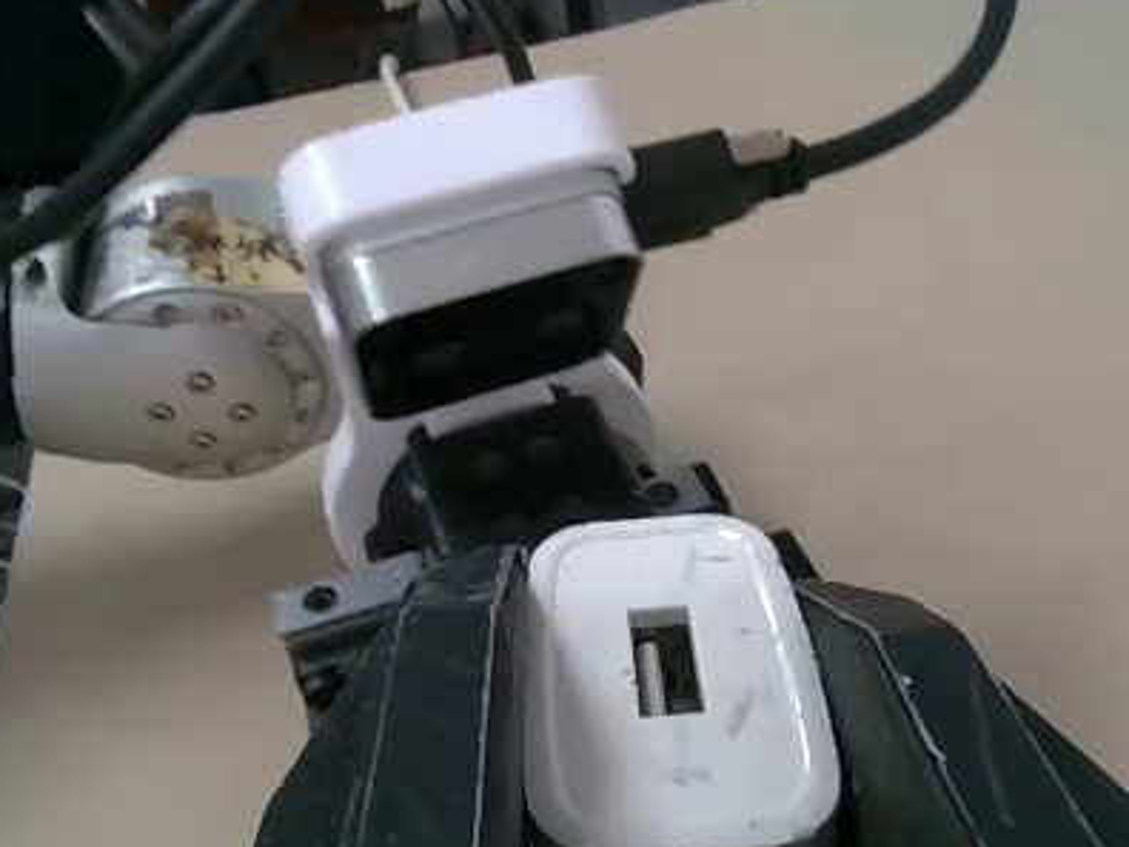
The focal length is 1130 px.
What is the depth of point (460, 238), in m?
0.14
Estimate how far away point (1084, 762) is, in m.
0.07
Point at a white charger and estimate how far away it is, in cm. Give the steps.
Location: (679, 740)
Edge pixels: (541, 832), (832, 824)
Size in the image = √((832 - 541)² + (832 - 824)²) = 291 px
True size ≈ 1.9 cm
Depth = focal length × true size / size in the image = 1130 × 1.9 / 291 = 7.4 cm
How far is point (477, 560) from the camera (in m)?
0.09
